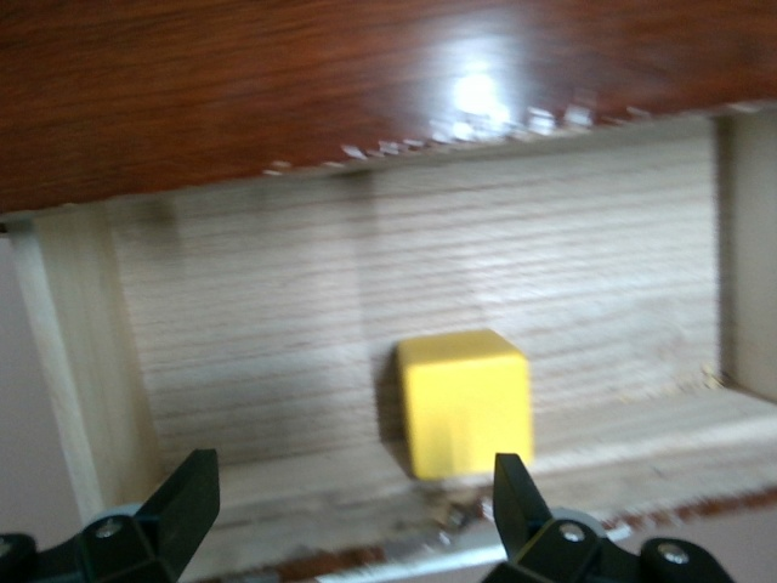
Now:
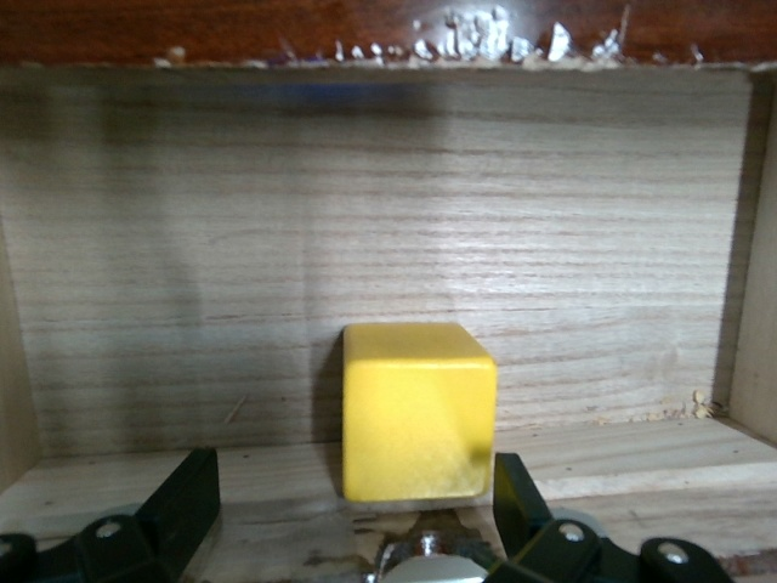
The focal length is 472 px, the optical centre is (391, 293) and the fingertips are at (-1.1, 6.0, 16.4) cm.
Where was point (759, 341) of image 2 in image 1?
[752, 316]
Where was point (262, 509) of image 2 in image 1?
[350, 494]
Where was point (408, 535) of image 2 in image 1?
[469, 501]
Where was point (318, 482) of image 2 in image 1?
[391, 470]
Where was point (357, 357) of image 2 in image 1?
[410, 365]
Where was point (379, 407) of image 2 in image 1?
[433, 403]
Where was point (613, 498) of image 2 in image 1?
[637, 460]
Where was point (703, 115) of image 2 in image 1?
[673, 133]
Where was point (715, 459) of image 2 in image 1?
[725, 420]
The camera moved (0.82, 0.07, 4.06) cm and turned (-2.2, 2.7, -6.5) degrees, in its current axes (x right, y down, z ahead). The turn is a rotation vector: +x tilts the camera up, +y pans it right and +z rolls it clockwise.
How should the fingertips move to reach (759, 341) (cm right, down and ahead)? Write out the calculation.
In image 1: (752, 316)
Lens distortion: small
Corrected for the turn = (752, 316) rotated by (2.2, -2.7, 6.5) degrees = (713, 335)
Shift in x = 713 - 759 = -46 px
Pixels from centre = 713 - 391 = 322 px
Depth = (focal length * move right - pixels from centre * move ahead) / shift = (472 * 0.82 - 322 * 4.06) / (-46) = (387.04 - 1307.32) / (-46) = -920.28 / (-46) = 20.0 cm
Right of the camera ~ 15.8 cm
Down from the camera ~ 2.1 cm
From the fingertips = (right, down, depth) - fingertips = (15.8, 2.1, 20.0) - (-1.1, 6.0, 16.4) = (16.9, -3.9, 3.6) cm
If I closed now, would that point be between the fingertips? no
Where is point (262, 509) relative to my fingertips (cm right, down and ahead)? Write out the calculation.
In image 1: (350, 494)
Lens distortion: small
Corrected for the turn = (350, 494) rotated by (2.2, -2.7, 6.5) degrees = (307, 467)
Shift in x = 307 - 262 = 45 px
Pixels from centre = 307 - 391 = -84 px
Depth = (focal length * move right - pixels from centre * move ahead) / shift = (472 * 0.82 - (-84) * 4.06) / 45 = (387.04 - (-341.04)) / 45 = 728.08 / 45 = 16.2 cm
Right of the camera = (x - centre x) * depth / focal length = (262 - 391) * 16.2 / 472 = -4.4 cm
Down from the camera = (y - centre y) * depth / focal length = (509 - 293) * 16.2 / 472 = 7.4 cm
From the fingertips = (right, down, depth) - fingertips = (-4.4, 7.4, 16.2) - (-1.1, 6.0, 16.4) = (-3.3, 1.4, -0.2) cm
If I closed now, would that point be between the fingertips? maybe
